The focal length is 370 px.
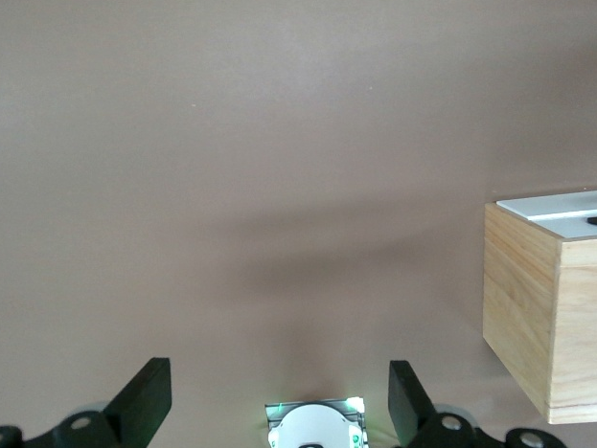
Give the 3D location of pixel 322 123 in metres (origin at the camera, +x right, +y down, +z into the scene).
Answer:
(0.038, -0.159, 0.586)

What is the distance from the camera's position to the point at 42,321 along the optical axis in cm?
70.8

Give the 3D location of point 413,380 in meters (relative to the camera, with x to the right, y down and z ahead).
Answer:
(0.040, 0.055, 0.129)

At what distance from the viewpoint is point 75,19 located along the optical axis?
1.840ft

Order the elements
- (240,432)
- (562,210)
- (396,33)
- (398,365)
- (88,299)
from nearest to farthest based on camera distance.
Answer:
(398,365)
(562,210)
(396,33)
(88,299)
(240,432)

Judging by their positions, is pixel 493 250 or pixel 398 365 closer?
pixel 398 365

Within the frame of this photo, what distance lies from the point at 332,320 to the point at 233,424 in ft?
1.037

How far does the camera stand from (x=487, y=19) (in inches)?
21.10

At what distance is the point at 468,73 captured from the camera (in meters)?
0.557

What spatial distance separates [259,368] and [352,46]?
1.935 ft

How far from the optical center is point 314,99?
577 millimetres

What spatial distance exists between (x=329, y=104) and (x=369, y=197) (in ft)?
0.534

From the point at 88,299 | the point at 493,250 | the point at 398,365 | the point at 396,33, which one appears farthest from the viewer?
the point at 88,299

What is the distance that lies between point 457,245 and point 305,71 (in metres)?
0.382

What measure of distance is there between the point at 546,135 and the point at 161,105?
61.0cm

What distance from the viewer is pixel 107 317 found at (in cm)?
70.0

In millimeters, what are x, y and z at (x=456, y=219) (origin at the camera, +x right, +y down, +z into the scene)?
(266, -7, 619)

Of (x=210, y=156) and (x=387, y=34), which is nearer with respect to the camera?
(x=387, y=34)

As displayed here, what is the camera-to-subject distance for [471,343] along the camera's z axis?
68.2cm

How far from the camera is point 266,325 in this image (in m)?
0.690

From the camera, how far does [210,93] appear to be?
0.582 m

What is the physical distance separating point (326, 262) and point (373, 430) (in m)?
0.380

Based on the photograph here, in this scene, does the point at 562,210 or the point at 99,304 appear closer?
the point at 562,210
